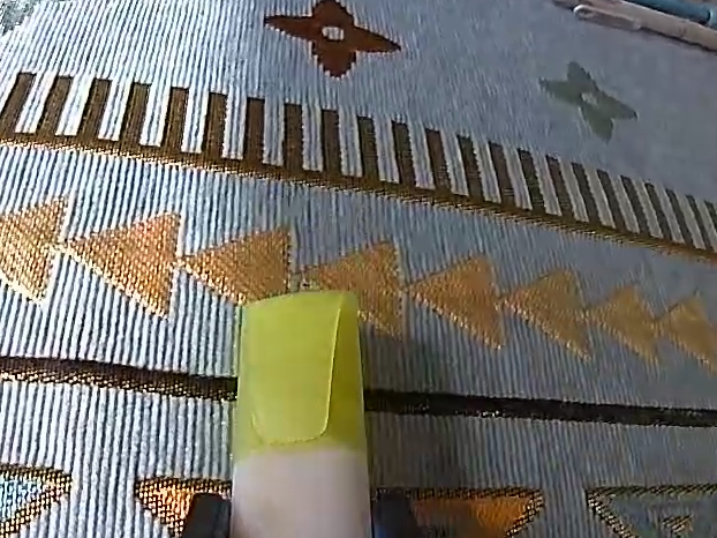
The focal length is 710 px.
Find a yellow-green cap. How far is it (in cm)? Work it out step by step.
Pixel: (299, 343)
Edges: (239, 377), (361, 371)
Apparent span = √((361 − 239)² + (377 − 371)²) = 122 px
Actual span ≈ 2.3 cm
Depth = focal length × actual span ÷ apparent span = 710 × 2.3 ÷ 122 = 13.4 cm
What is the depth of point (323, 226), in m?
0.172
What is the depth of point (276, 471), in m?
0.118
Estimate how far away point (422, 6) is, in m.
0.236
